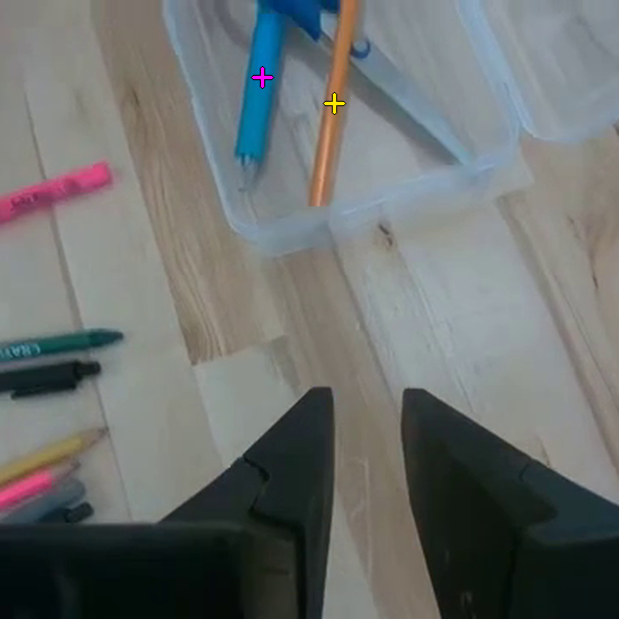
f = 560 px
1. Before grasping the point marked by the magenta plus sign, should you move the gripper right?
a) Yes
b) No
b
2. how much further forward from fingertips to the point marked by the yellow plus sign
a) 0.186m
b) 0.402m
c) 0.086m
a
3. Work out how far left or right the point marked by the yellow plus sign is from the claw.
0.002m to the left
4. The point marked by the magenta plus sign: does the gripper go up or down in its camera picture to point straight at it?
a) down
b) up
b
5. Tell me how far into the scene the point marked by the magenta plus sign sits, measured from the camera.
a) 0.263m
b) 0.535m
a
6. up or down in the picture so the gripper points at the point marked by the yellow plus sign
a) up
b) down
a
